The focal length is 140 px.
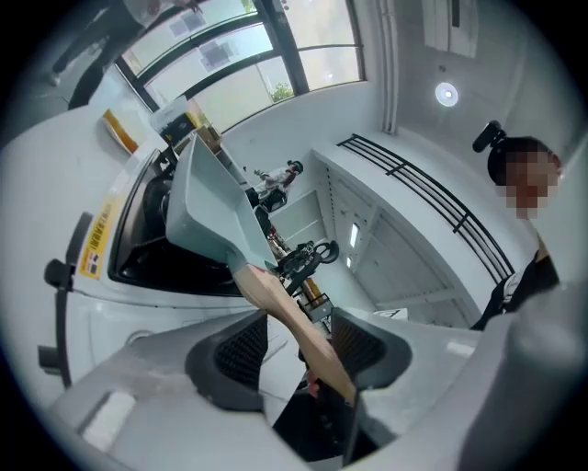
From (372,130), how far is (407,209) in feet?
9.70

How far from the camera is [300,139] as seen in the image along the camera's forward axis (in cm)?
277.3

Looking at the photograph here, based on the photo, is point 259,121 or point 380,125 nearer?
point 259,121

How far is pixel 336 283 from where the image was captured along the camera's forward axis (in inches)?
229.84

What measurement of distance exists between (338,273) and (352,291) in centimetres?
97.6

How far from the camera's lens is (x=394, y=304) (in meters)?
3.70

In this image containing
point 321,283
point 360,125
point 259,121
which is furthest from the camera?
point 321,283

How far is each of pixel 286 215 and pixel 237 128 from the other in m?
2.89

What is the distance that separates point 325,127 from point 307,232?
12.701 ft

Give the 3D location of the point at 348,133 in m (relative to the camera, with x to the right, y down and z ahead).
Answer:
(1.367, -2.702, 3.009)

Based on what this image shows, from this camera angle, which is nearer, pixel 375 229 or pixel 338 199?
pixel 375 229

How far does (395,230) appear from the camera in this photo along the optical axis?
2381mm

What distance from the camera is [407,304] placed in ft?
9.94

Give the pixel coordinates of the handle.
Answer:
(295, 313)

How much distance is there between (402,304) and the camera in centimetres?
317.8

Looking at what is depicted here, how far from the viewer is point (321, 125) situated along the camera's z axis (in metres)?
2.65

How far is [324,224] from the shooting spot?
18.989ft

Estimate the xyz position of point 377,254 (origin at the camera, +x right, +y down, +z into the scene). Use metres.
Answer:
(2.278, 0.489, 3.576)
